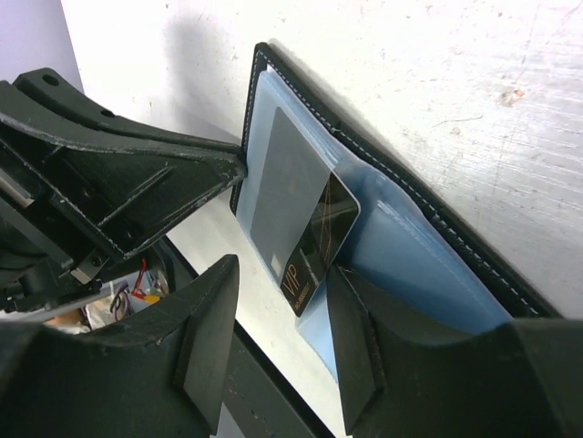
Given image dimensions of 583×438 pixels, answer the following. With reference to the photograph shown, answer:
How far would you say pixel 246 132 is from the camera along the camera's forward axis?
175mm

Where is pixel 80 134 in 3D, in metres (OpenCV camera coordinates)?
(-0.098, -0.039, 0.166)

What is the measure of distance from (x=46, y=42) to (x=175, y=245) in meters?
0.441

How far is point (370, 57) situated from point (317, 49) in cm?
2.5

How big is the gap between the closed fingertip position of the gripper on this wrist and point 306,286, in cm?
1.7

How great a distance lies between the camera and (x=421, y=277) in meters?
0.106

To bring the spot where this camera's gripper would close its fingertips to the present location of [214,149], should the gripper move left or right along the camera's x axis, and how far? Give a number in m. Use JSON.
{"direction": "left", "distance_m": 0.034}

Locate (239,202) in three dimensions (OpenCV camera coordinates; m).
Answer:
(-0.029, -0.009, 0.203)

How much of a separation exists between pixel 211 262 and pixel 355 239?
0.189 metres

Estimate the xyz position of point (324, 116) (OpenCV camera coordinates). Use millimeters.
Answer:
(12, -35, 123)

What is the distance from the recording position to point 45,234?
175 millimetres

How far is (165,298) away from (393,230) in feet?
0.226

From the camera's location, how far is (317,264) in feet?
0.467

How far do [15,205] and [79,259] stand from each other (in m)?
0.038

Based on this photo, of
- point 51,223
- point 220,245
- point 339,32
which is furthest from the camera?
point 220,245

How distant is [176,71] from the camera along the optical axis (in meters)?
0.238

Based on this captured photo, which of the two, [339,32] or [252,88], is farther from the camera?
[252,88]

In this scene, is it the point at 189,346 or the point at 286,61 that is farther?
the point at 286,61

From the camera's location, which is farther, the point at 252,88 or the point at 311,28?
the point at 252,88

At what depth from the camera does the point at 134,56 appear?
0.301 metres

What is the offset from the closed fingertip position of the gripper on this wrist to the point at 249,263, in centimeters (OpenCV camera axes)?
(-2.3, 1.0, 8.2)

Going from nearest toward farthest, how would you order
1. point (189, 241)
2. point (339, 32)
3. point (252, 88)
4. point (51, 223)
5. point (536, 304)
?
point (536, 304)
point (339, 32)
point (252, 88)
point (51, 223)
point (189, 241)

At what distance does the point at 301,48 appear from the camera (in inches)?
5.31

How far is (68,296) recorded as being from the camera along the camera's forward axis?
0.394 metres

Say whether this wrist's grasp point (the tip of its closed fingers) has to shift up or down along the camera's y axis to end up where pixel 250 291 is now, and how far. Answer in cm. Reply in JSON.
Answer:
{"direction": "down", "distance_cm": 3.1}

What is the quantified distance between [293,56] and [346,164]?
54 millimetres

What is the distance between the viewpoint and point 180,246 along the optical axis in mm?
353
